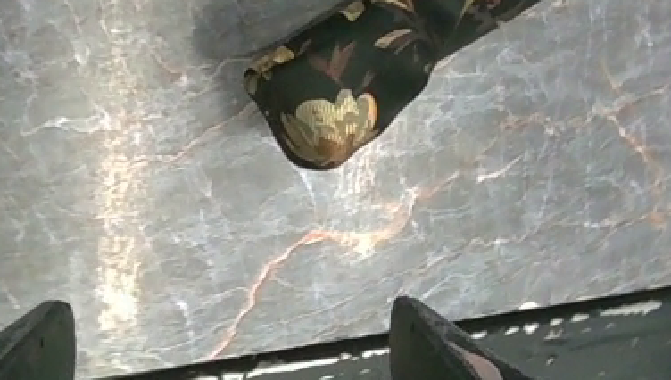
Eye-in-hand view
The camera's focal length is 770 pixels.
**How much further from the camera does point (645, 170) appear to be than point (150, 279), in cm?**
about 12.5 centimeters

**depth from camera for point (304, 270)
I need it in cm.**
about 30.5 centimeters

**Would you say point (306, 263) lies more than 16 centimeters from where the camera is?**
yep

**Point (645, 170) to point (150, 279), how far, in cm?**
about 25.2 centimeters

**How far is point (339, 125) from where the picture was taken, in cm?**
about 23.1 centimeters

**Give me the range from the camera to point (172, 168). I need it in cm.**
about 26.2 centimeters

